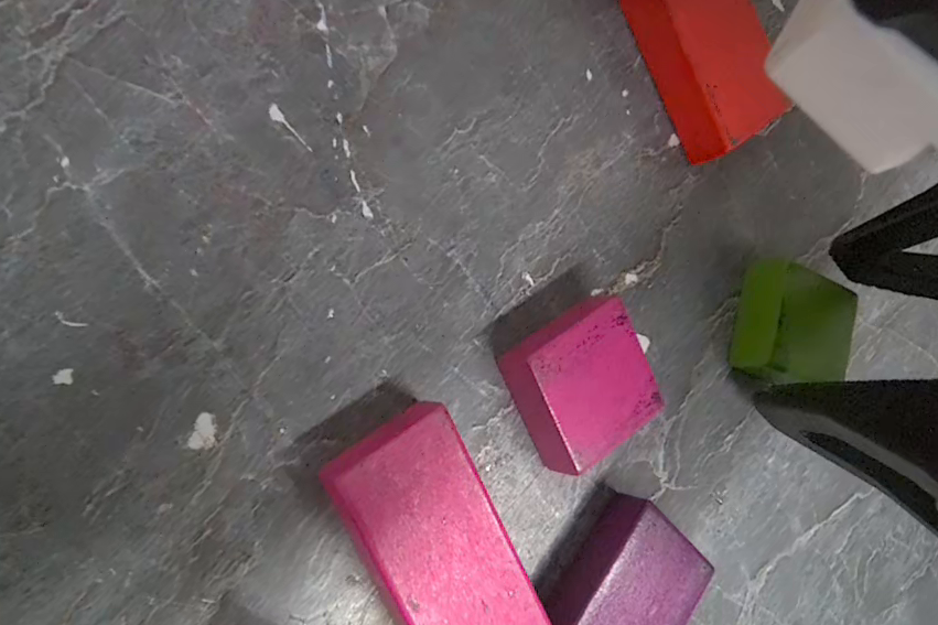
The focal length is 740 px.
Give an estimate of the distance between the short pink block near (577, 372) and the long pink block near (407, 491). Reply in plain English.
From the short pink block near (577, 372) to the long pink block near (407, 491) it is 49 mm.
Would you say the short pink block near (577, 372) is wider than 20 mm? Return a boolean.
True
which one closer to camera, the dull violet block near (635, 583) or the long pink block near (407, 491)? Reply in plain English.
The dull violet block near (635, 583) and the long pink block near (407, 491) differ in depth, and the closer of them is the long pink block.
